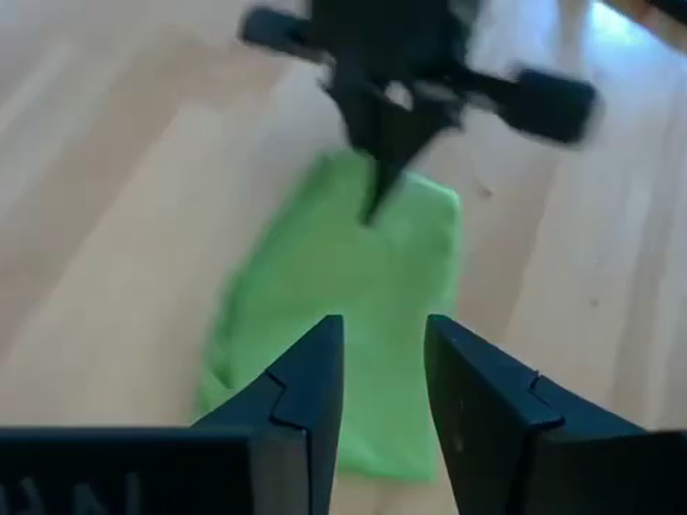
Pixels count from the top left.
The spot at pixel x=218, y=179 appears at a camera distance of 31.8 cm.
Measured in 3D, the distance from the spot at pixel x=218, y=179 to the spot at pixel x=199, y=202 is 2.1 cm.
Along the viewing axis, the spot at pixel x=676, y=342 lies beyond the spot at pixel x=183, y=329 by 8.9 cm.
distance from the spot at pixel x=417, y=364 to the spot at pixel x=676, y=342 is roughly 23.0 cm
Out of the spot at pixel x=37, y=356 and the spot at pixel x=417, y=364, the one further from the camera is the spot at pixel x=417, y=364.
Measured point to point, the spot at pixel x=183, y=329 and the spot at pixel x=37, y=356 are 8.1 cm apart.
